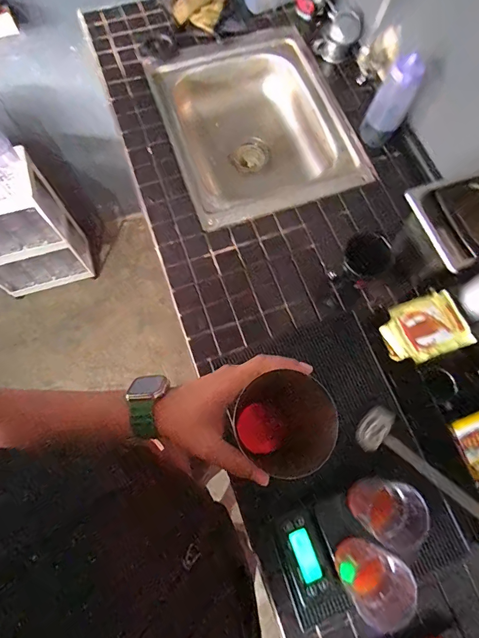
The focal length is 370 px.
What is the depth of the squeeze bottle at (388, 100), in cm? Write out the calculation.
Edges: (418, 54), (368, 147)
Actual size ≈ 21.5 cm
Apparent size = sqrt((418 - 368)^2 + (147 - 54)^2) = 106 px
Distance from the camera = focal length * actual size / apparent size = 370 * 21.5 / 106 = 75.0 cm
